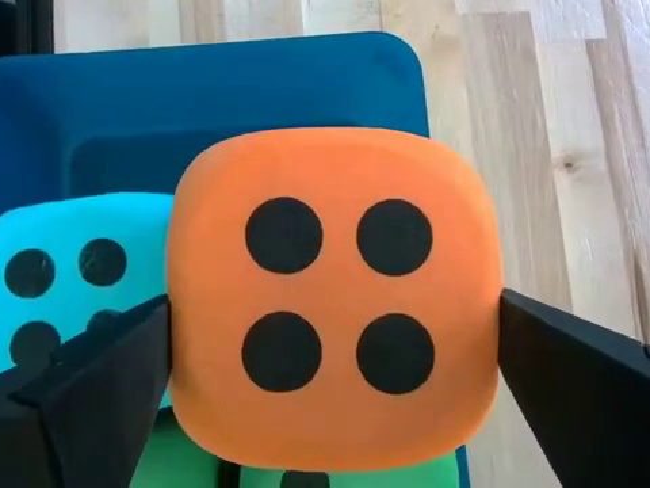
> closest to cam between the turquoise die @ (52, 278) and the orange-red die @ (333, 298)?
the orange-red die
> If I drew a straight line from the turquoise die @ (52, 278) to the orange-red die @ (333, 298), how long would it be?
about 11 centimeters
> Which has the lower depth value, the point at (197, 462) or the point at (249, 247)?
the point at (249, 247)
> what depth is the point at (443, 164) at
about 10 centimeters
